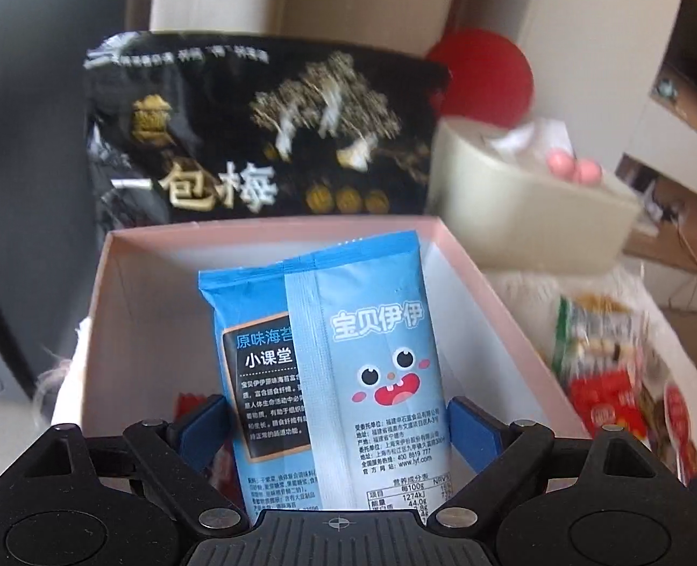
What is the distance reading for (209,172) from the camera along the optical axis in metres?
0.245

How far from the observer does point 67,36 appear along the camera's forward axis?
246mm

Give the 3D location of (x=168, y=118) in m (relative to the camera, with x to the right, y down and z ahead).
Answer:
(-0.111, -0.104, 0.220)

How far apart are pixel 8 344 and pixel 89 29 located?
58.9 centimetres

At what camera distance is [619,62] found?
0.725 m

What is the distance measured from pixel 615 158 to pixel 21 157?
1.280 meters

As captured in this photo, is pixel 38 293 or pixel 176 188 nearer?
pixel 176 188

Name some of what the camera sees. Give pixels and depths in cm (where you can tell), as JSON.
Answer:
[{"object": "blue snack packet", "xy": [362, 374]}, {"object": "pink box", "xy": [498, 305], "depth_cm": 20.7}, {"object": "black snack bag", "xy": [261, 132], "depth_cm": 24.1}, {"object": "small red packet", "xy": [188, 403]}]

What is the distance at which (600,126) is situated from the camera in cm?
85.3

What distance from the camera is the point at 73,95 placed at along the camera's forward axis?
28.9 centimetres

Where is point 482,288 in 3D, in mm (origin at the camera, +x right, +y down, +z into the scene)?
(74, 3, 215)

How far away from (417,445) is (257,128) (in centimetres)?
20.6

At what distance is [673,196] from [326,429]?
205.1cm

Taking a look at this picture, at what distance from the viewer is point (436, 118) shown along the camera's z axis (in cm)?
26.4

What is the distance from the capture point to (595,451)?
0.237 feet

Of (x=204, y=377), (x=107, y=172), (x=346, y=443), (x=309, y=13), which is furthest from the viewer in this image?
(x=309, y=13)

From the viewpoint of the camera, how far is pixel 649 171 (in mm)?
1327

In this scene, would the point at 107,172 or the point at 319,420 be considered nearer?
the point at 319,420
